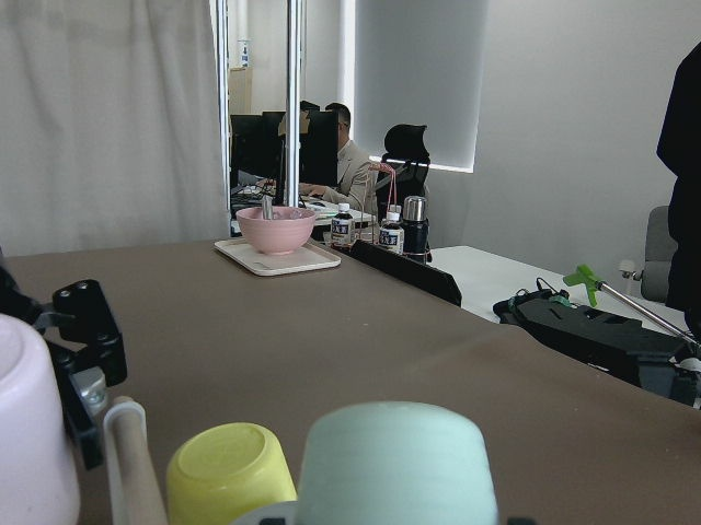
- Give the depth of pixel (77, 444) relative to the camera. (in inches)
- About 9.0 inches
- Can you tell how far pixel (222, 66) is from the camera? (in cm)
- About 186.6 centimetres
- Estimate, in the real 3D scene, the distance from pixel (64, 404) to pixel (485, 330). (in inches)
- About 27.5 inches
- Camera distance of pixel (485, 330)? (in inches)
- About 32.7 inches
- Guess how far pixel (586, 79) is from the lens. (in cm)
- About 267.6 centimetres
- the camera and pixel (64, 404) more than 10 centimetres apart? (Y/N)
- Y
